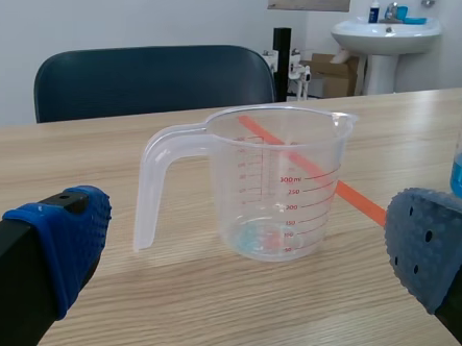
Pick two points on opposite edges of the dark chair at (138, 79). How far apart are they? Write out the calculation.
True size ≈ 43.4 cm
Endpoints: (34, 88), (272, 69)
Apparent size = √((272 − 34)² + (88 − 69)²) = 239 px
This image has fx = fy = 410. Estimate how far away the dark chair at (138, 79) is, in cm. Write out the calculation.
Depth = focal length × true size ÷ apparent size = 410 × 43.4 ÷ 239 = 74.5 cm
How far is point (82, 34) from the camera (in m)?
1.685
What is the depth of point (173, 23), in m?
1.823
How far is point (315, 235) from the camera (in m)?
0.268
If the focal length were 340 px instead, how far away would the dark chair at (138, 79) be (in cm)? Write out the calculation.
Depth = focal length × true size ÷ apparent size = 340 × 43.4 ÷ 239 = 61.7 cm
